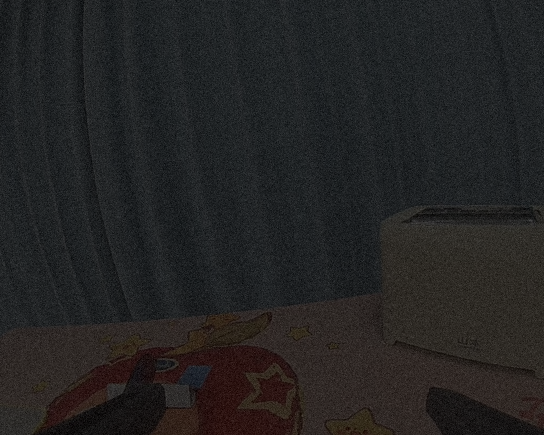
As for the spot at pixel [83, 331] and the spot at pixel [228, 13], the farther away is the spot at pixel [228, 13].
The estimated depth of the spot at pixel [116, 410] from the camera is 0.066 m.
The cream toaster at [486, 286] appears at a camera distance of 0.217 m.
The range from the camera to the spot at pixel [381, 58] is 0.859 m.
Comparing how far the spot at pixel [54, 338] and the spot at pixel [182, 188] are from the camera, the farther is the spot at pixel [182, 188].
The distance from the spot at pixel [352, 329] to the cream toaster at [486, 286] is 0.207 m.
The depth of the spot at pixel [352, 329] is 0.375 m.
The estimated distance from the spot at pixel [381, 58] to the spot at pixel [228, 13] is 0.553 m.
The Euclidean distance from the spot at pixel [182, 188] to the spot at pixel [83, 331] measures 0.630 m.
